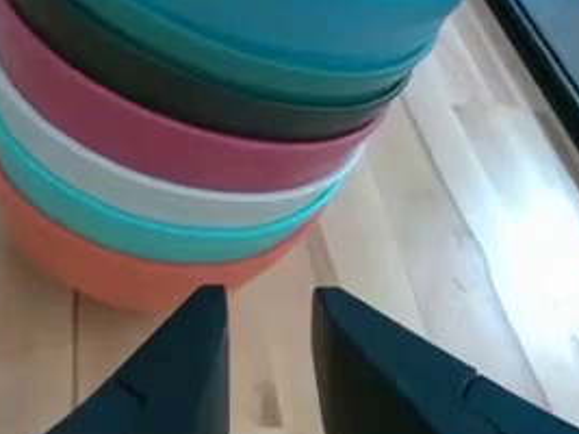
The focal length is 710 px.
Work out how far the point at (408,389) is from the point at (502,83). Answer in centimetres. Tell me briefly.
~51.5cm

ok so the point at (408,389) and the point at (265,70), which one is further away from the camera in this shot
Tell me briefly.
Probably the point at (265,70).

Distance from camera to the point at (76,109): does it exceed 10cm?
yes

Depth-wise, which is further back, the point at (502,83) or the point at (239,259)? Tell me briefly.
My answer is the point at (502,83).

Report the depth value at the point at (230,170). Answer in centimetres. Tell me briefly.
The depth is 20.8cm.

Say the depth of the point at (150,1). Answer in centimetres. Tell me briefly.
Roughly 17.3cm from the viewpoint.

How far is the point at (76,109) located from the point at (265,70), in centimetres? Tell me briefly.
About 5.7cm.

